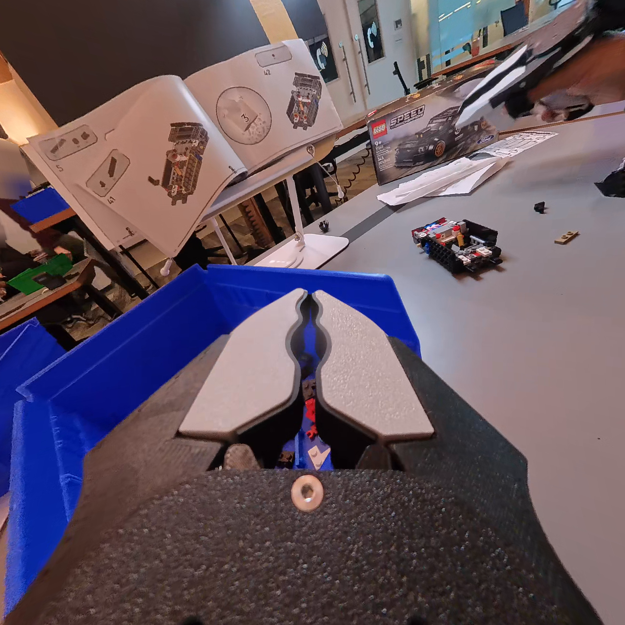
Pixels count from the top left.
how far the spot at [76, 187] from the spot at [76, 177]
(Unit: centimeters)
About 1 cm.

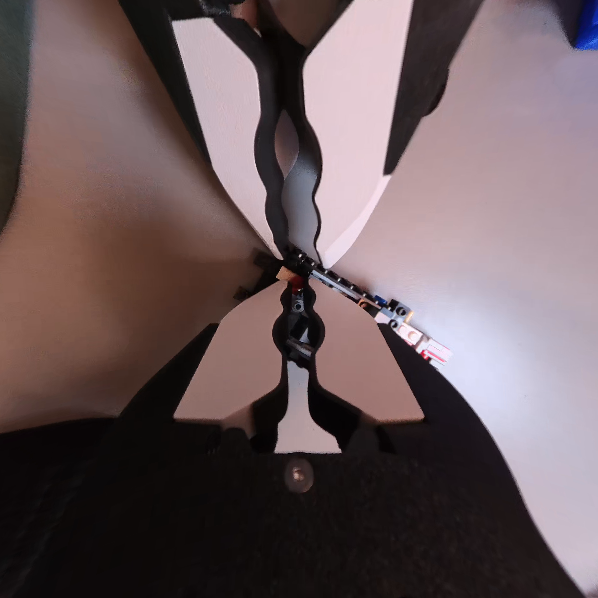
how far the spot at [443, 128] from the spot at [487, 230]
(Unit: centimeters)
About 6 cm.

